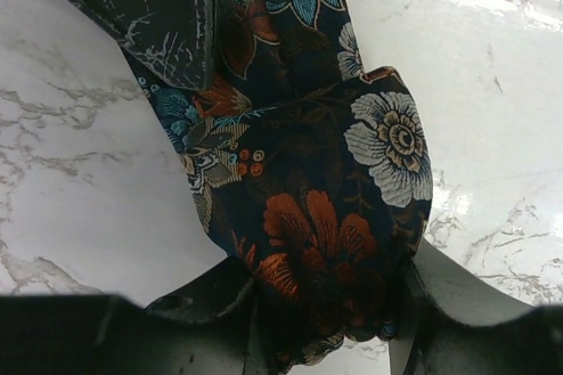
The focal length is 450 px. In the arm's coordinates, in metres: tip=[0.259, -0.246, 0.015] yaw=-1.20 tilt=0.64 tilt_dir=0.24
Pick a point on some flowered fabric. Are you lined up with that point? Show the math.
Flowered fabric: pixel (301, 147)
Where the gripper would land if lowered vertically: (340, 217)
Gap right in the image ~ -0.012 m
Gap up in the image ~ 0.033 m
Image right, in the arm's axes = (cos(yaw), sin(yaw)) = (cos(-1.20), sin(-1.20)) = (0.362, -0.932)
Image up, in the arm's axes = (-sin(yaw), cos(yaw)) = (0.932, 0.362)
Move = gap right * image right + gap up * image up = -0.012 * (0.362, -0.932) + 0.033 * (0.932, 0.362) = (0.026, 0.023) m
Target = tip + move = (0.259, -0.246) + (0.026, 0.023) = (0.285, -0.223) m
Length of the move = sqrt(0.026**2 + 0.023**2) = 0.035 m
Lined up (within 0.02 m)? 0.035 >= 0.02, so no
